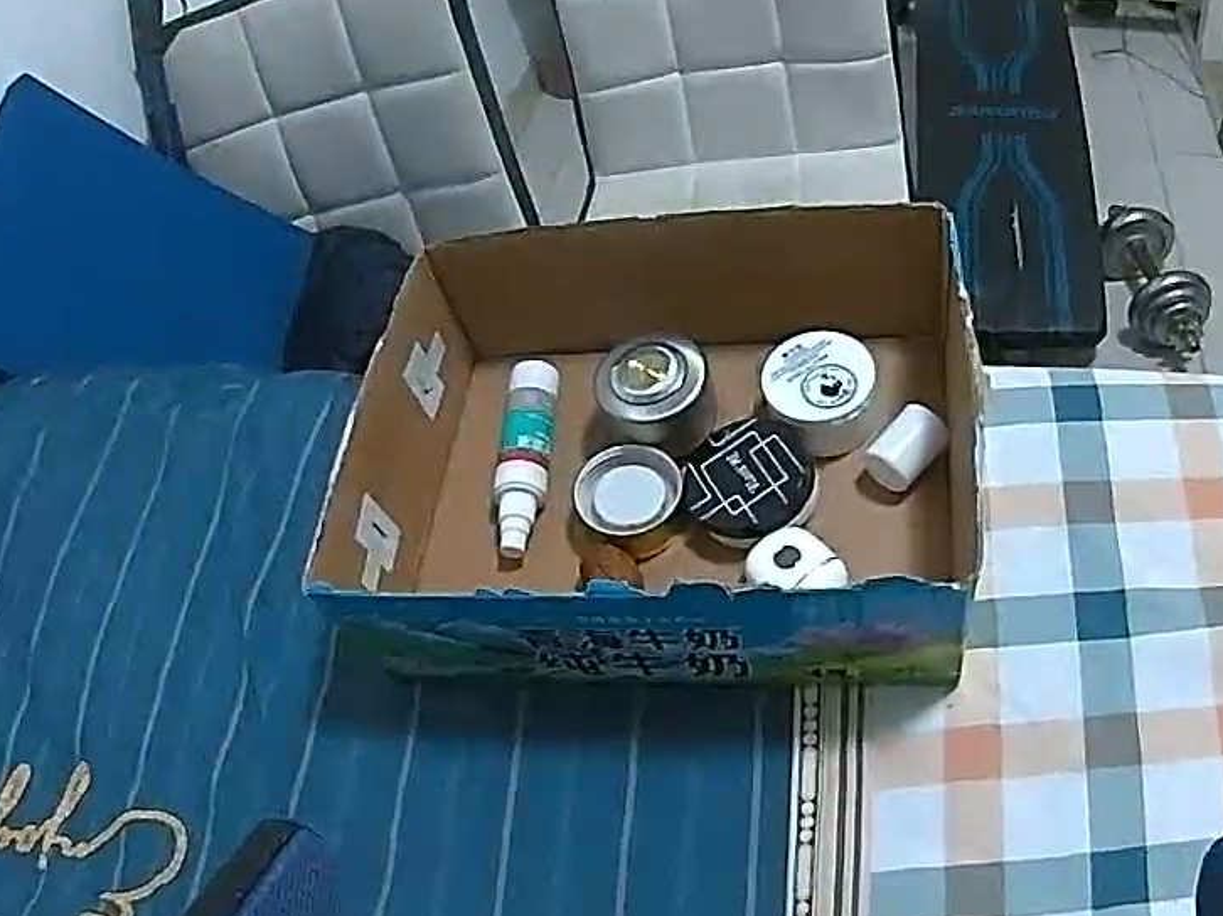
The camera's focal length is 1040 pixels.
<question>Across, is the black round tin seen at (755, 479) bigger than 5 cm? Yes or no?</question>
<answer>Yes.</answer>
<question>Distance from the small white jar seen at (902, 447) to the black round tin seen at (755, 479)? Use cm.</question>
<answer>8.4 cm.</answer>
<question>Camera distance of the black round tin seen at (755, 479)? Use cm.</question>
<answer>58.2 cm.</answer>
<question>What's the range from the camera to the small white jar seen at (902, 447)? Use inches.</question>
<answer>22.8 in.</answer>
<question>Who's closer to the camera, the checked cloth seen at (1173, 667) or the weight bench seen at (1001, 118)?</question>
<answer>The checked cloth.</answer>
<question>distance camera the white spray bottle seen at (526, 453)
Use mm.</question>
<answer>614 mm.</answer>
